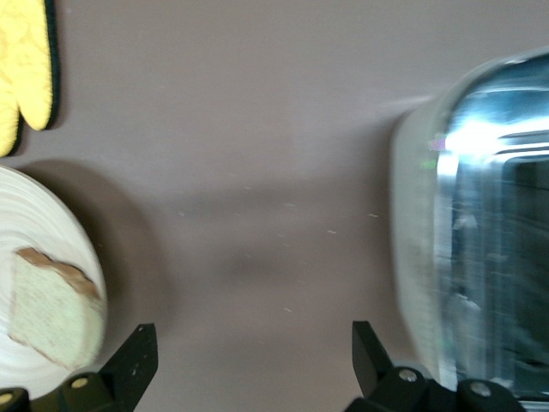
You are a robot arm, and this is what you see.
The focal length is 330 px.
Query: Would the bread need to move right or left in this photo to end up aligned with the gripper?
Result: Right.
Query: To avoid the plate at x=37, y=221, does the gripper go right or left?
Result: Right.
Query: Where is the plate at x=37, y=221 vertically in the frame compared to the bread, up or down?
Result: Up.
Query: Would the fingertips end up short of the plate at x=37, y=221 if the gripper moved forward exactly 10cm? (Y/N)
Result: Y.
